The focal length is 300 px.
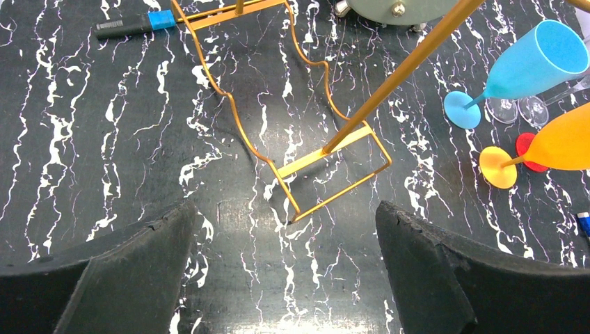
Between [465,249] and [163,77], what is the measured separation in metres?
0.423

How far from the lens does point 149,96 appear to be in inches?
15.72

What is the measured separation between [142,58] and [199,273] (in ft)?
0.978

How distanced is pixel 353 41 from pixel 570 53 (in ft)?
0.972

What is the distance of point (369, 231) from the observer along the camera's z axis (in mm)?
415

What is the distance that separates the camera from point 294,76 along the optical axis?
46.4 centimetres

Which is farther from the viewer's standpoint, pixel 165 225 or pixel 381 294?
pixel 381 294

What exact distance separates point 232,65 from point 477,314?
17.26 inches

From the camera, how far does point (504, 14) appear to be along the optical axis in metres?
0.644

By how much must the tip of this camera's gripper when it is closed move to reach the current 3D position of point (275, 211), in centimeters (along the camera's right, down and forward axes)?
(-1.5, 3.7, 24.3)

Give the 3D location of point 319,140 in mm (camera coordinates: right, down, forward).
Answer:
(44, -43, 439)

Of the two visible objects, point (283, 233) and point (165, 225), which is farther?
point (283, 233)

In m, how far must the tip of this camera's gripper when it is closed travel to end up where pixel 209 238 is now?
0.242

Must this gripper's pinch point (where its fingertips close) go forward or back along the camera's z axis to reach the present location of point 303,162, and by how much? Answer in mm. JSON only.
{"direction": "forward", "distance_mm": 234}

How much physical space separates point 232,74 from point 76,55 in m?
0.203

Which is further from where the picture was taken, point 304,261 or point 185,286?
point 304,261

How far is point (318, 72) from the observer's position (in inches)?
18.79

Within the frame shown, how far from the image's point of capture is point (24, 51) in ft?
1.239

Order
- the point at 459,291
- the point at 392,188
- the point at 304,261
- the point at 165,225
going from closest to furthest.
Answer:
1. the point at 459,291
2. the point at 165,225
3. the point at 304,261
4. the point at 392,188

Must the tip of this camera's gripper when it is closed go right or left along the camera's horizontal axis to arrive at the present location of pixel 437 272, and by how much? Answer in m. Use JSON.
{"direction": "right", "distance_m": 0.046}

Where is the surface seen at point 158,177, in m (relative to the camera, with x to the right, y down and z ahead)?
(-0.161, 0.010, 0.370)

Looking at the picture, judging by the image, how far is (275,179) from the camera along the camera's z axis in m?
0.404

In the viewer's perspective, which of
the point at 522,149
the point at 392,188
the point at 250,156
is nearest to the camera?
the point at 250,156

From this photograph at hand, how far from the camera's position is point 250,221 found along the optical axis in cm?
38.0

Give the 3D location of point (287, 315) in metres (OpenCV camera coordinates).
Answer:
(-0.002, 0.174, 0.357)

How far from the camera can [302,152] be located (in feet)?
1.399

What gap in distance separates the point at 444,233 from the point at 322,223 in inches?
12.08
